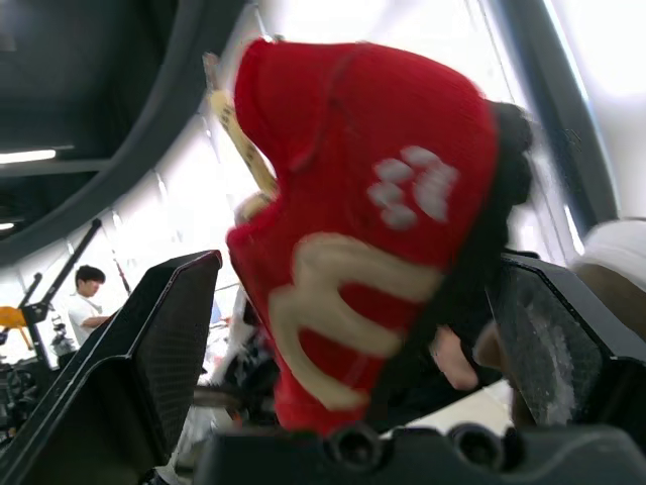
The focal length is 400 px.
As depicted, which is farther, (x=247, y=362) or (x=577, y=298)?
(x=247, y=362)

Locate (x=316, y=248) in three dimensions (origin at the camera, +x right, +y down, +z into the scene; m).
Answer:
(-0.002, 0.001, 0.096)

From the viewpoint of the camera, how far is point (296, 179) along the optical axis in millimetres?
93

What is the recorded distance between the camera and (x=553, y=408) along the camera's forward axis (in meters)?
0.074

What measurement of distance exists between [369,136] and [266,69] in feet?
0.093

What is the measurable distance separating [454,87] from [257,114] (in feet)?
0.143

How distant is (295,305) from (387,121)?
0.050 m

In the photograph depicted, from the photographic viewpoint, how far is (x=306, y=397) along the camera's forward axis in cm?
11.1

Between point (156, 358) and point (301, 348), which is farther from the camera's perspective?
point (301, 348)

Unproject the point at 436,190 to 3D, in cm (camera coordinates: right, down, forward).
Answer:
(2.4, -1.1, 8.3)

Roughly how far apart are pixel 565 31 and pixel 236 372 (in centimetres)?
112.8

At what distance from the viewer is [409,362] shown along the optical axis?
0.102 metres

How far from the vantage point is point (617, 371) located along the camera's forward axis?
60mm

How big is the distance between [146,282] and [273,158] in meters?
0.040

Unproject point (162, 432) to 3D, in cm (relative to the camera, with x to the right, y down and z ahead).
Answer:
(-2.9, 3.4, 6.9)

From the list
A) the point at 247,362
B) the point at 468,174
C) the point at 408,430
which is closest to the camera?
the point at 408,430

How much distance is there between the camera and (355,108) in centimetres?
8.4

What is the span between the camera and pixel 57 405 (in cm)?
5.6

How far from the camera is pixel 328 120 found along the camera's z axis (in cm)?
8.6

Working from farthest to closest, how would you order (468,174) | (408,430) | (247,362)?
(247,362) → (468,174) → (408,430)

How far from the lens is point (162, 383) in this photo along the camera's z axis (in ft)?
0.229

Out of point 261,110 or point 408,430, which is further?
point 261,110
